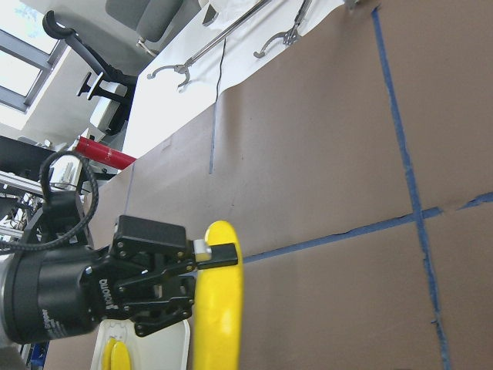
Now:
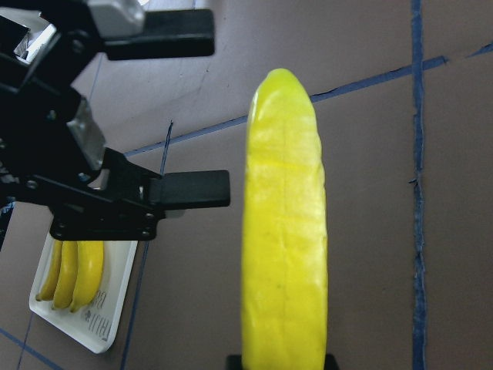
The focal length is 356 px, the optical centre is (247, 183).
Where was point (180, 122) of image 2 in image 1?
hidden
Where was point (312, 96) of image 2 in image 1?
[330, 236]
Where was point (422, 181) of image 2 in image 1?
[442, 322]
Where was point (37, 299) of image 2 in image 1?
out of view
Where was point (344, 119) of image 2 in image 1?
[363, 259]
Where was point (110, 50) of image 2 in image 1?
moved
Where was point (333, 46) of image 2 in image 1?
[343, 191]
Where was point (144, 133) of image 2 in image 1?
hidden
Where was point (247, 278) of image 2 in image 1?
out of view
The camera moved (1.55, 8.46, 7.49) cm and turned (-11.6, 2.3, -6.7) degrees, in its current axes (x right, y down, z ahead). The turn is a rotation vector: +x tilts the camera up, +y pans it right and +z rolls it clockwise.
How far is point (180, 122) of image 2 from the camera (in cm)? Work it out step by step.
Same point in image 1: hidden, so can't triangulate
Estimated depth ≈ 58.9 cm
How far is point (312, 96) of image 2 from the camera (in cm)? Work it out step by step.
Same point in image 1: (330, 236)
Lens distortion: small
With the camera's turn undone = (330, 236) rotated by (11.6, -2.3, 6.7) degrees = (312, 172)
Parallax in y = 172 − 96 = 76 px
Pixels from centre = 172 − 183 = -11 px
Depth = (focal length × move down − pixels from centre × move ahead) / parallax = (356 × 8.46 − (-11) × 7.49) / 76 = (3011.76 − (-82.39)) / 76 = 3094.15 / 76 = 40.7 cm
